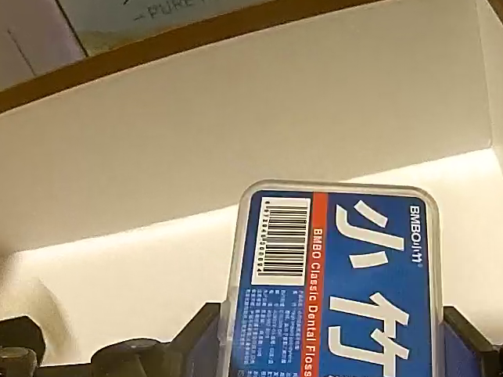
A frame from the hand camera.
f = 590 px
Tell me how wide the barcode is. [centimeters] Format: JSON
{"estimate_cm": 1.2}
